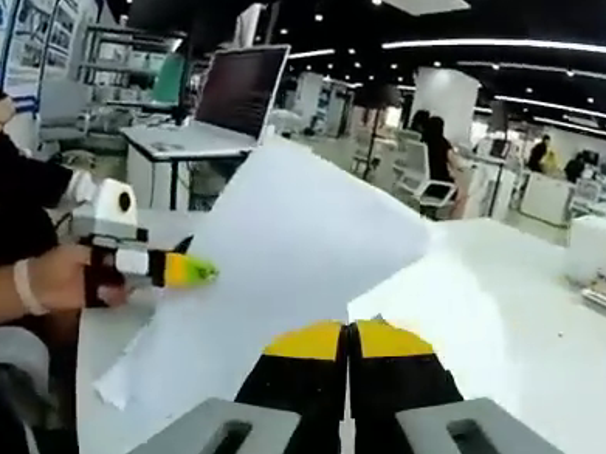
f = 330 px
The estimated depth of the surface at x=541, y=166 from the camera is 4550 millimetres.
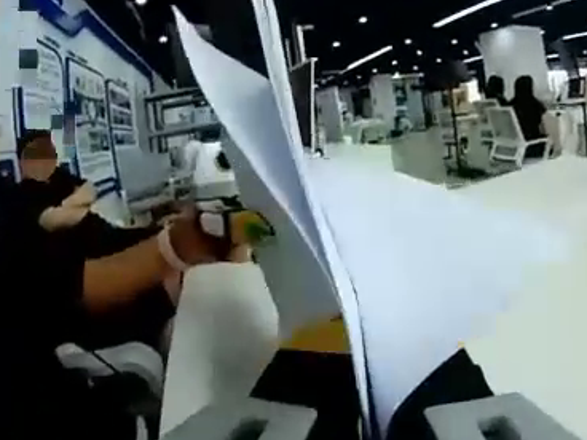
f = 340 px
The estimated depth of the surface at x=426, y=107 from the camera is 4538 millimetres.
